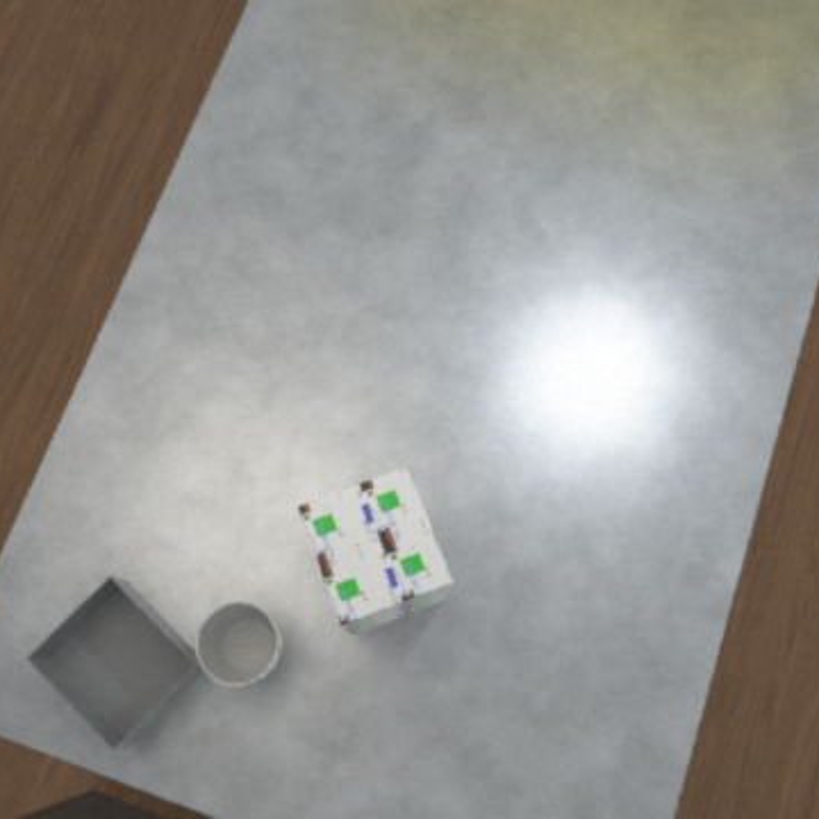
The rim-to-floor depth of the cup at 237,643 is 8.1 centimeters.
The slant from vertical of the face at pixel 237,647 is 89 degrees.
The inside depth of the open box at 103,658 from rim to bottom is 6.7 centimeters.
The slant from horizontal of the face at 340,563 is 0 degrees.
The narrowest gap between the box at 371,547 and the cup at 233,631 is 7.2 centimeters.
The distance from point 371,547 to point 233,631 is 30.3 centimeters.
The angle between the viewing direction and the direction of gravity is 14 degrees.
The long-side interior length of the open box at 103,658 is 13.6 centimeters.
